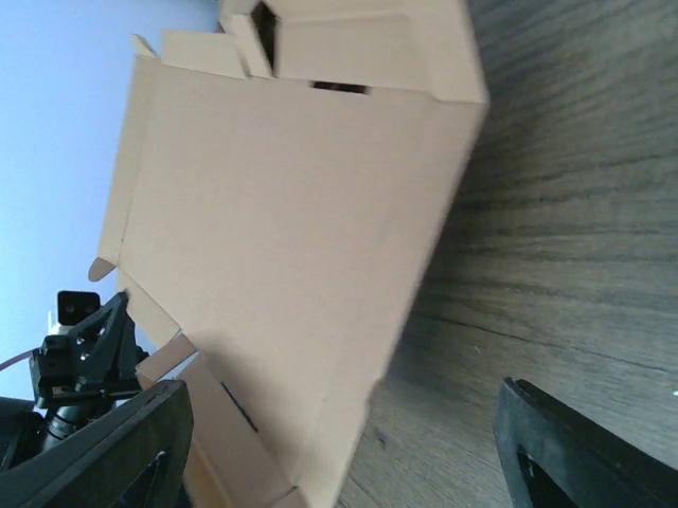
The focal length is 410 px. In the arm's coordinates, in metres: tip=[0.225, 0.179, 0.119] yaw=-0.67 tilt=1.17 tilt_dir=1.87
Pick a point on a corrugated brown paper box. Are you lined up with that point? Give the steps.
Corrugated brown paper box: at (279, 205)
Where the gripper would land, going straight down: (622, 368)
Error right in the image ≈ -0.141 m
Error up in the image ≈ 0.078 m
Image right, in the arm's axes = (cos(yaw), sin(yaw)) = (cos(-0.67), sin(-0.67)) = (0.784, -0.621)
Image up, in the arm's axes = (-sin(yaw), cos(yaw)) = (0.621, 0.784)
Move = error right × image right + error up × image up = -0.141 × (0.784, -0.621) + 0.078 × (0.621, 0.784) = (-0.062, 0.149) m
Goal = tip + move = (0.225, 0.179) + (-0.062, 0.149) = (0.163, 0.328) m
Distance to move = √((-0.062)² + 0.149²) = 0.161 m
Lined up (within 0.02 m)? 0.161 ≥ 0.02, so no
